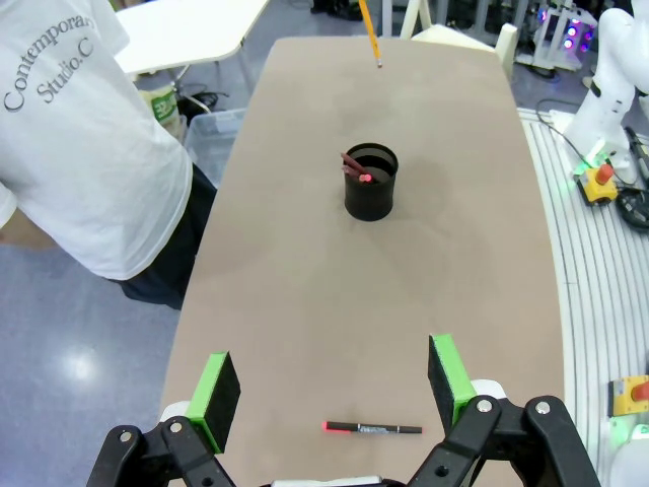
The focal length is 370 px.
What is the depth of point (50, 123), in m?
0.418
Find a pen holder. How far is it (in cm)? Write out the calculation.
Location: (369, 199)
Edge pixels: (370, 143), (370, 221)
Size in pixels = 221 - 143 = 78 px
True size ≈ 12.5 cm
Distance = focal length · true size / size in pixels = 370 · 12.5 / 78 = 59.3 cm
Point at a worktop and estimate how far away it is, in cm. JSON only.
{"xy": [406, 304], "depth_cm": 53.0}
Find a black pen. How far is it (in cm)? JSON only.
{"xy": [371, 427], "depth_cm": 44.3}
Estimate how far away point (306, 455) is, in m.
0.442
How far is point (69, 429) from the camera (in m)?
1.303
